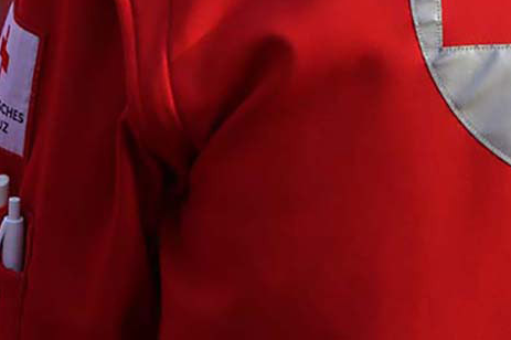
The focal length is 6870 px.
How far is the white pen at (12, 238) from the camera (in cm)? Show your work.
Edges: (13, 196), (12, 271)
Real span parallel to the image plane ≈ 3.2 cm
Span in pixels = √((13 - 12)² + (271 - 196)²) = 75 px
Depth = focal length × real span / span in pixels = 6870 × 3.2 / 75 = 293.1 cm
